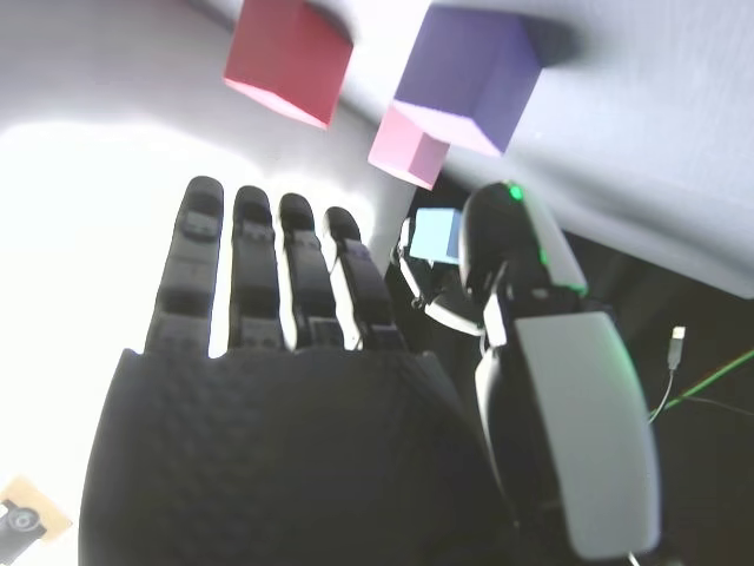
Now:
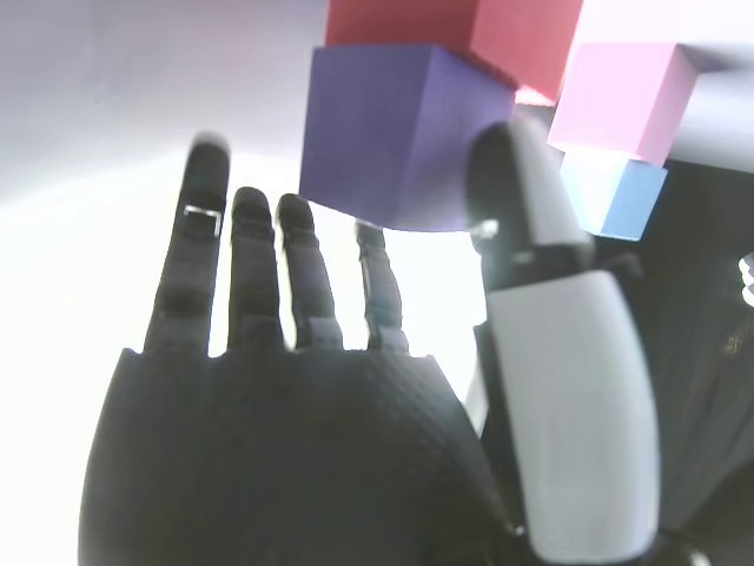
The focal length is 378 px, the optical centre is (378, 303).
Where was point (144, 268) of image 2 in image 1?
[92, 181]
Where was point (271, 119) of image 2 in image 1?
[192, 110]
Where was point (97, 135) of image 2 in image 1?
[83, 94]
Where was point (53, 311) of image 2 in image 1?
[26, 193]
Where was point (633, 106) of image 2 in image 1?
[407, 147]
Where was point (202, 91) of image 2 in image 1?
[152, 85]
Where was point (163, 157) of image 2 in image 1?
[120, 117]
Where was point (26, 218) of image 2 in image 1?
[27, 131]
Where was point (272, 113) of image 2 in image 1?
[193, 107]
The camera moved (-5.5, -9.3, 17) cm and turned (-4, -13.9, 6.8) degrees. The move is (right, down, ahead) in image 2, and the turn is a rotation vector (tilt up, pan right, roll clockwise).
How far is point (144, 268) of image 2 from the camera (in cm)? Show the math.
Same point in image 1: (92, 181)
Lens distortion: too large to triangulate
Estimated depth ≈ 22.4 cm
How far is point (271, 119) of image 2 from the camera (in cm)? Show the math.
Same point in image 1: (192, 110)
Lens distortion: small
Without the rotation = (192, 110) rotated by (4, 13.9, -6.8) degrees = (270, 112)
Disparity in y = 112 - 119 = -7 px, too small to triangulate
Estimated depth ≈ 23.7 cm
